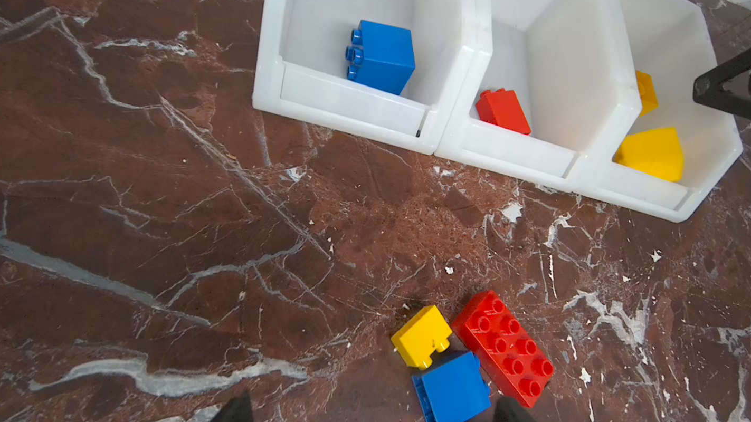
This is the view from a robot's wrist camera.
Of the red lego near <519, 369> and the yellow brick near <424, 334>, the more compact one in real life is the yellow brick.
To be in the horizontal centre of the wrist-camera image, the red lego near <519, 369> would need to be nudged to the left.
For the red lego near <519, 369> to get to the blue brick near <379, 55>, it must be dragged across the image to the left.
